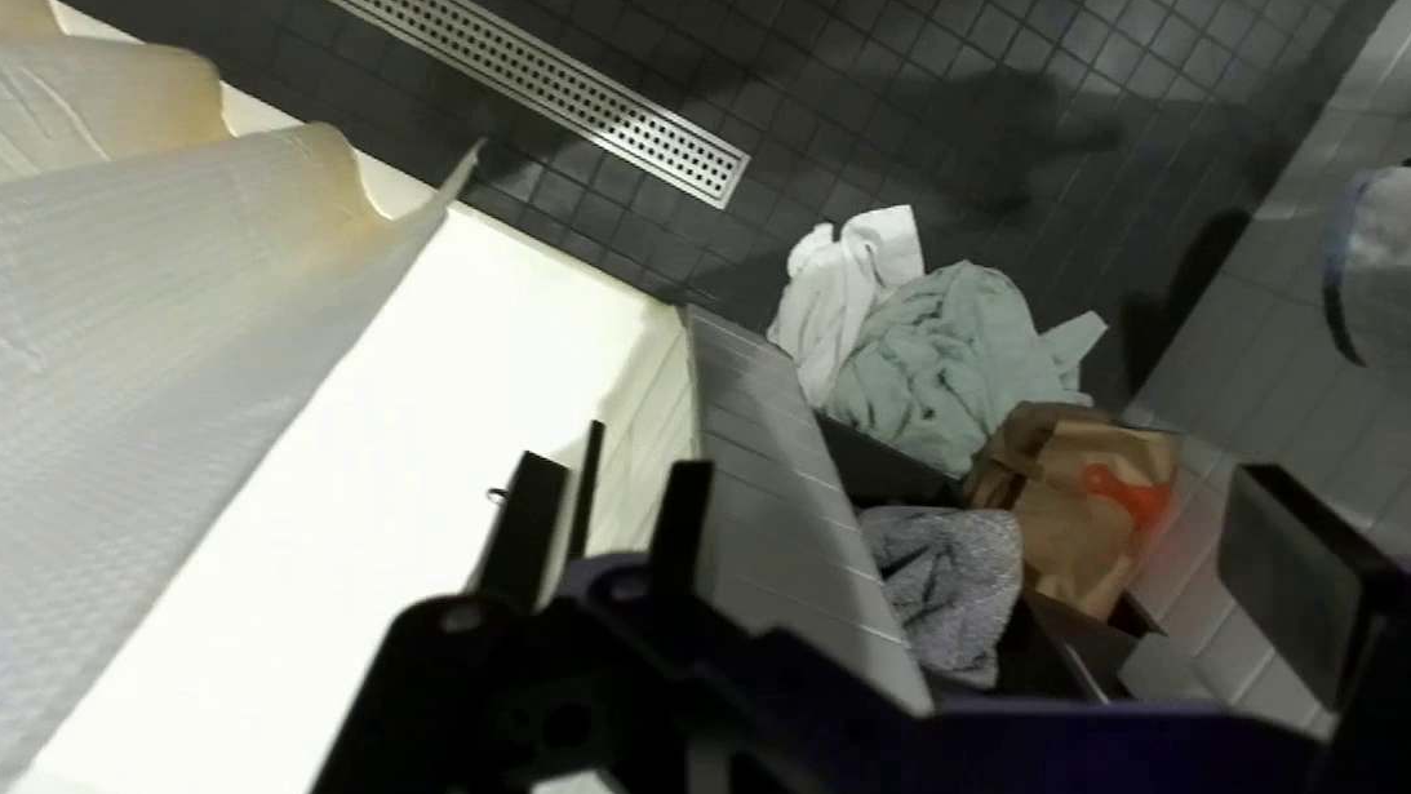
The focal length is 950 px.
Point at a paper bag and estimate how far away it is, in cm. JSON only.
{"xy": [1070, 468], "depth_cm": 100.4}
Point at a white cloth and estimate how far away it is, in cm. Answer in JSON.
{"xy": [846, 267], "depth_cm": 115.3}
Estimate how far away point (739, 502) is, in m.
0.657
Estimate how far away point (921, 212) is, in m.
1.178
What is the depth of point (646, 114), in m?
1.102
